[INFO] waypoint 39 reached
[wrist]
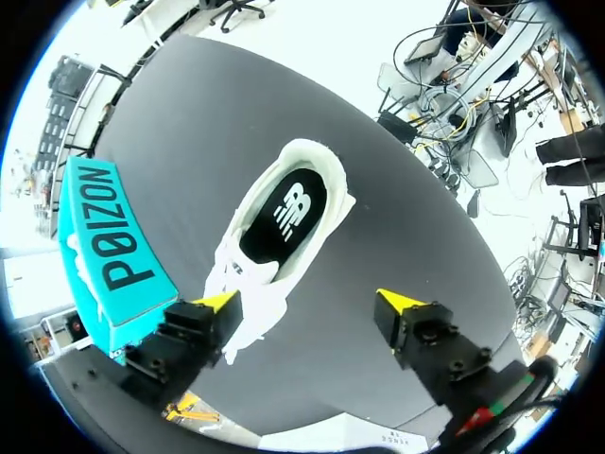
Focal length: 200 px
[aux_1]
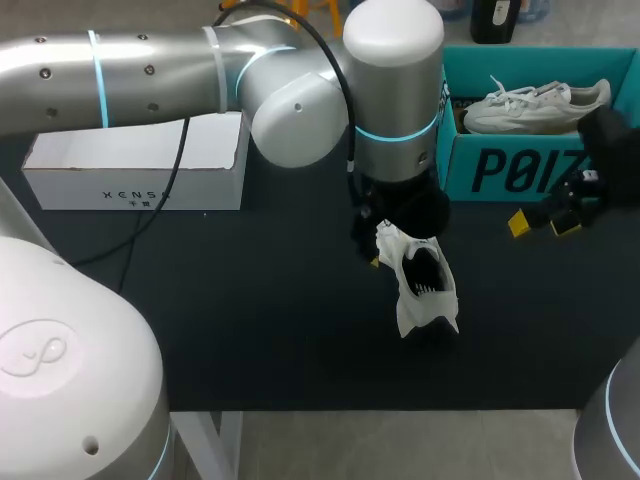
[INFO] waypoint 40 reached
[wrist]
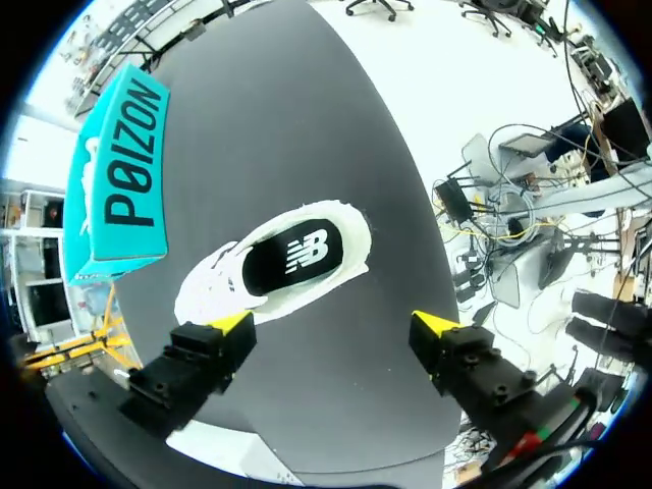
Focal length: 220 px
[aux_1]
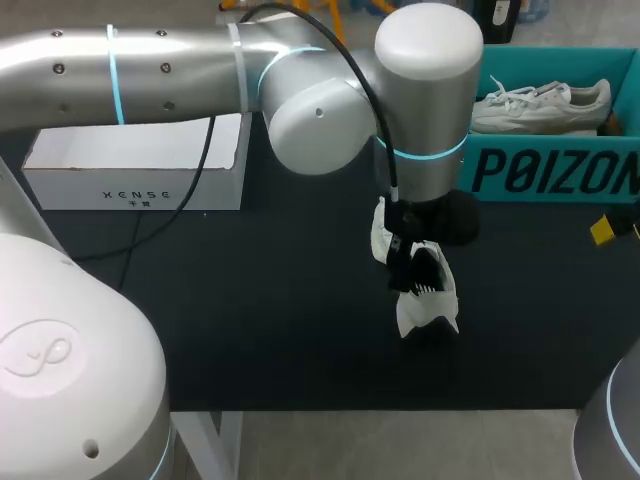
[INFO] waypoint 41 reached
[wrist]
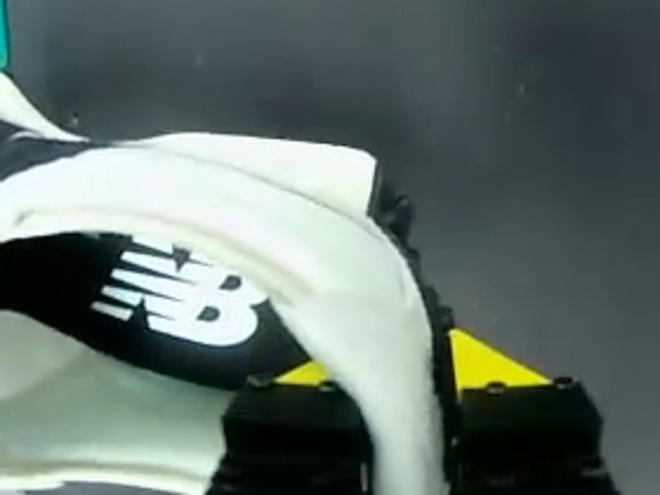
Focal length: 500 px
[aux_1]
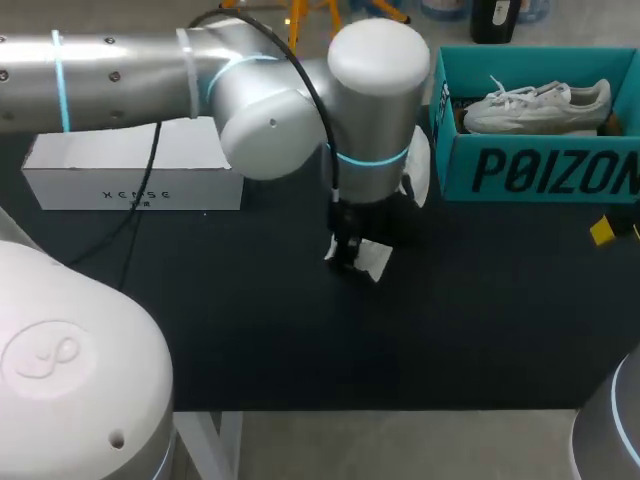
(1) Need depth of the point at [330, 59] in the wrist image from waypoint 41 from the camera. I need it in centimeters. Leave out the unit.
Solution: 22.9
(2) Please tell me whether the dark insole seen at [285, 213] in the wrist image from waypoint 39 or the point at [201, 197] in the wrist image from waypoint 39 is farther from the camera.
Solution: point at [201, 197] in the wrist image from waypoint 39
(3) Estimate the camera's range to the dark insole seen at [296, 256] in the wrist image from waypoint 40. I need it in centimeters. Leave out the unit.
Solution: 22.7
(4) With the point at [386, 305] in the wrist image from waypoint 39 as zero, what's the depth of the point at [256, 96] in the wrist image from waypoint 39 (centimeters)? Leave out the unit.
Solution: 15.9
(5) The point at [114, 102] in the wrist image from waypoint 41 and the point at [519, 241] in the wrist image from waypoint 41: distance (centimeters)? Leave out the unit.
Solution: 24.1
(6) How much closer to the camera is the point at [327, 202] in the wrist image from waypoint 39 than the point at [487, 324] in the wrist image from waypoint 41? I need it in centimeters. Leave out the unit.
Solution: 7.8
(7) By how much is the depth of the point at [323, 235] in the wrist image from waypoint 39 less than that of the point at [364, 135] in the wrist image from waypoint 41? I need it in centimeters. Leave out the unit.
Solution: 6.2
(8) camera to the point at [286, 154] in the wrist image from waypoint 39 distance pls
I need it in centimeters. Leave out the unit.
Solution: 15.9
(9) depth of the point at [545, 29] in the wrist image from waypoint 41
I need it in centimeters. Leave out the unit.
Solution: 19.8
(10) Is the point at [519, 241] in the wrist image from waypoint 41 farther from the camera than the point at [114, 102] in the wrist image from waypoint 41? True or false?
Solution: false
